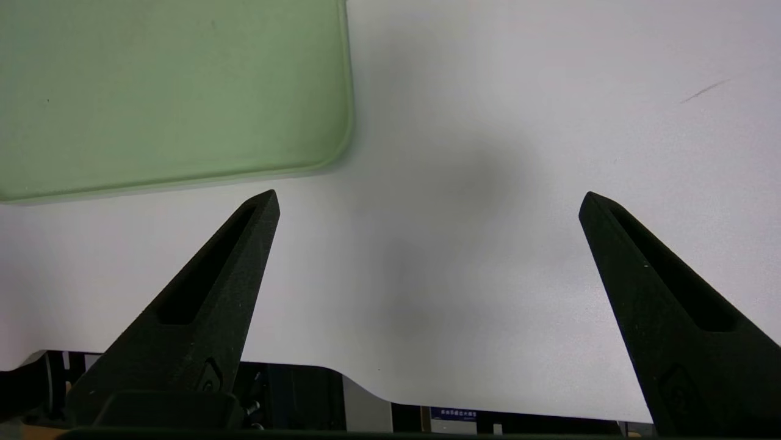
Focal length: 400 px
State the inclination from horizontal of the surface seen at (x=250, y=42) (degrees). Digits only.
0
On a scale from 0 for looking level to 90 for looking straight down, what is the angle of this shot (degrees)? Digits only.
72
